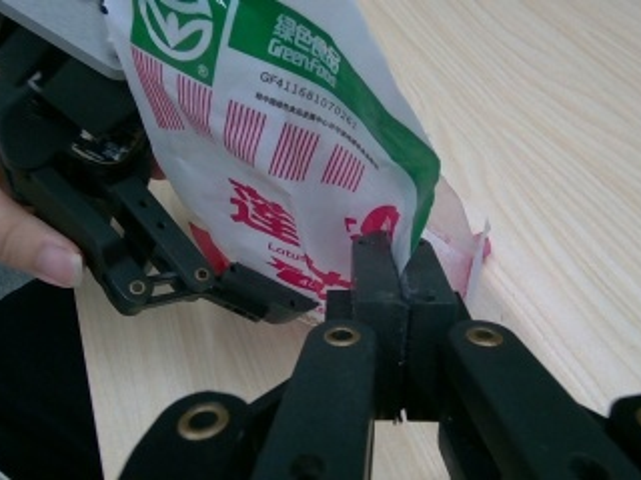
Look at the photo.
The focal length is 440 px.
foreground pick, the surface at <589, 381> vs the surface at <205, 195> ... surface at <205, 195>
3D distance between the surface at <205, 195> and the surface at <183, 393> (meters) ... 0.141
depth reading for the surface at <183, 393> (meters) ... 0.222
the surface at <271, 339> depth estimate (meters) ... 0.231
which nearer the surface at <69, 403> vs the surface at <267, 371> ... surface at <267, 371>
Euclidean the surface at <589, 381>–the surface at <25, 193> (meters) ... 0.252
